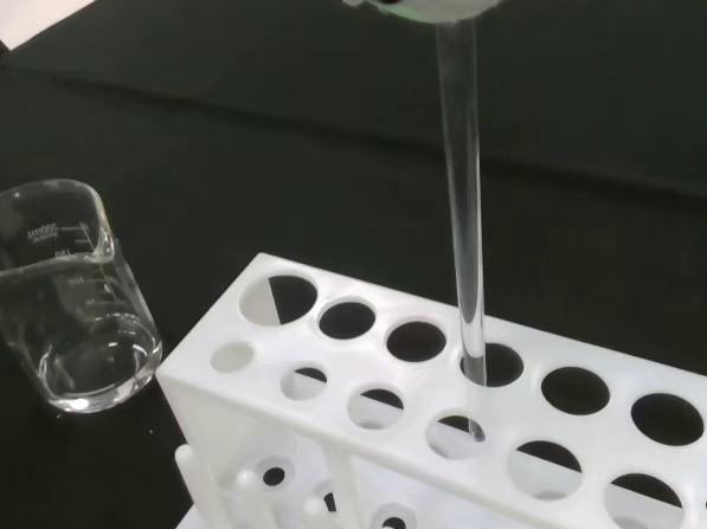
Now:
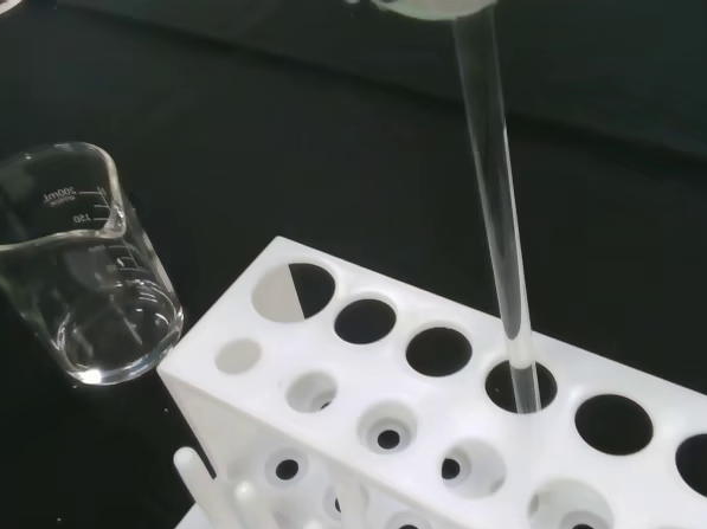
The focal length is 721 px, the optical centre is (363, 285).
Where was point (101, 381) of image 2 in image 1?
[85, 407]
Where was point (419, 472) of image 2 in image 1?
[408, 441]
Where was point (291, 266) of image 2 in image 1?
[272, 280]
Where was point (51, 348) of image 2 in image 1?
[34, 377]
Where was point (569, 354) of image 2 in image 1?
[531, 336]
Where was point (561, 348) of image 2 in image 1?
[524, 331]
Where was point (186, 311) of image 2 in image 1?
[164, 341]
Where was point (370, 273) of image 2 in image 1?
[348, 280]
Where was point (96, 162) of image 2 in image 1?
[83, 199]
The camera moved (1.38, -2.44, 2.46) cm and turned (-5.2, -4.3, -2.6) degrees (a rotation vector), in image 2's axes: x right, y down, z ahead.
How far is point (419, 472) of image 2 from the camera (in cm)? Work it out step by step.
Same point in image 1: (408, 441)
Lens distortion: small
Without the rotation = (408, 441) rotated by (5.2, 4.3, 2.6) degrees = (456, 378)
Disparity in y = 378 - 472 = -94 px
Pixels from centre = 378 - 285 = 93 px
Depth = (focal length * move down - pixels from centre * move ahead) / disparity = (721 * (-2.44) - 93 * 2.46) / (-94) = (-1759.24 - 228.78) / (-94) = -1988.02 / (-94) = 21.1 cm
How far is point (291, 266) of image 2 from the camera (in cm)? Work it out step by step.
Same point in image 1: (272, 280)
Lens distortion: small
Without the rotation = (272, 280) rotated by (5.2, 4.3, 2.6) degrees = (328, 212)
Disparity in y = 212 - 266 = -54 px
Pixels from centre = 212 - 285 = -73 px
Depth = (focal length * move down - pixels from centre * move ahead) / disparity = (721 * (-2.44) - (-73) * 2.46) / (-54) = (-1759.24 - (-179.58)) / (-54) = -1579.66 / (-54) = 29.3 cm
